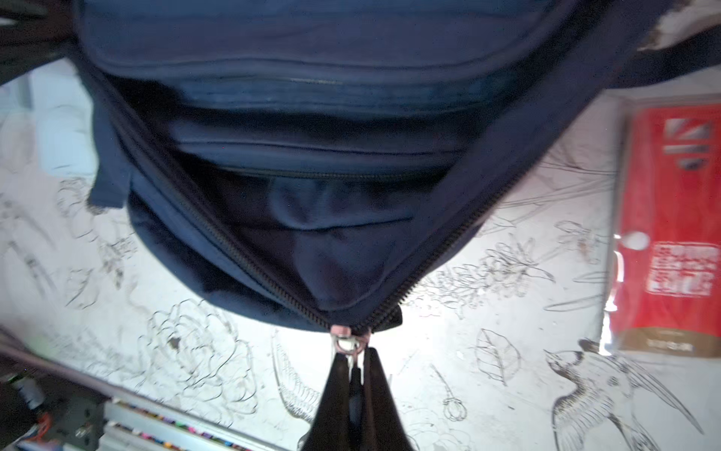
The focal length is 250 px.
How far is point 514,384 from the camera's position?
8.37 inches

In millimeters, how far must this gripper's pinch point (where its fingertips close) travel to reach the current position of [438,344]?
151

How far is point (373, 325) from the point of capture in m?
0.102

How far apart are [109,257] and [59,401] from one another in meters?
0.181

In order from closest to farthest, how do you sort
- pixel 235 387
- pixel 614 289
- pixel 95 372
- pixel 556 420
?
1. pixel 614 289
2. pixel 556 420
3. pixel 235 387
4. pixel 95 372

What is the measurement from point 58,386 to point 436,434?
0.419 meters

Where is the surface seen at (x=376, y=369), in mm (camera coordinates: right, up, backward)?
(7, -44, -81)

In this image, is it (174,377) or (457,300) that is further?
(174,377)

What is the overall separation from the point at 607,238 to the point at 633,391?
0.385ft

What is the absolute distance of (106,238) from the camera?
26.3 centimetres

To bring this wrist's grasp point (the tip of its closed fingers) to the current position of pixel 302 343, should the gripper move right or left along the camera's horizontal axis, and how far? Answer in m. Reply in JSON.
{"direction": "left", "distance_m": 0.049}

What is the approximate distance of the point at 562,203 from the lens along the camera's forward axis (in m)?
0.188

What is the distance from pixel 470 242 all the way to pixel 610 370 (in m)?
0.142

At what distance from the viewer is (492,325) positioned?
0.209 m

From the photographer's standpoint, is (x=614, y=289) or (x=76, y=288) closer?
(x=614, y=289)

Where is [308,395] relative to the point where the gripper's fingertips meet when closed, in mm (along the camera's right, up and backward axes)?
(-45, -107, -152)

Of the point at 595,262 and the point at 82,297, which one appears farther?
the point at 82,297

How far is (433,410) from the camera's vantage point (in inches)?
8.97

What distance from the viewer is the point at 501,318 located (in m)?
0.207

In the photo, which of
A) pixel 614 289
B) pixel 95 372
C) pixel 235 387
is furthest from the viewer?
pixel 95 372

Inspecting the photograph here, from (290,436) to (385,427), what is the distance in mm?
261

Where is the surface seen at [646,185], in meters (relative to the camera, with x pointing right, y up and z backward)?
(0.199, 0.023, -0.172)

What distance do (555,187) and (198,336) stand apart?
0.344 m

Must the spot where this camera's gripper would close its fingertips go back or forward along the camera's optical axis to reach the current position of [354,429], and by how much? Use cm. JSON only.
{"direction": "back", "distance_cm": 2.6}

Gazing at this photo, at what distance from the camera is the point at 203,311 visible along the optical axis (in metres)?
0.254

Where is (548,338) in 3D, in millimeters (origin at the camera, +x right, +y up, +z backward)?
(157, -88, -203)

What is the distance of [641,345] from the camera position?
187mm
